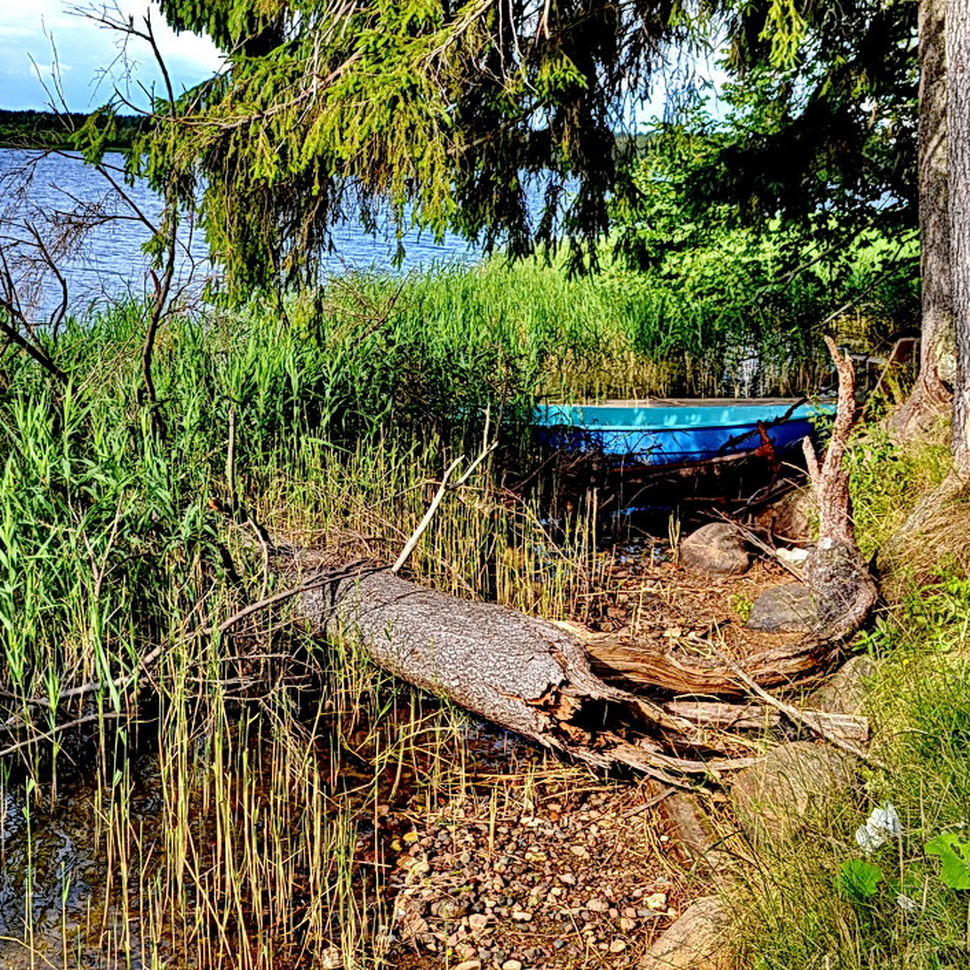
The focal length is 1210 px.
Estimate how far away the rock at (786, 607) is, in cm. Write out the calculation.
Opposite edges: (747, 620), (817, 620)
True span ≈ 35.1 cm
Apparent span = 817 - 747 = 70 px
Depth = focal length × true span / apparent span = 1210 × 35.1 / 70 = 606.7 cm
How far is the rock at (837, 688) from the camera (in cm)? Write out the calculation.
Opposite edges: (818, 710), (873, 658)
True span ≈ 30.1 cm
Apparent span = √((873 - 818)² + (710 - 658)²) = 76 px
Depth = focal length × true span / apparent span = 1210 × 30.1 / 76 = 479.2 cm
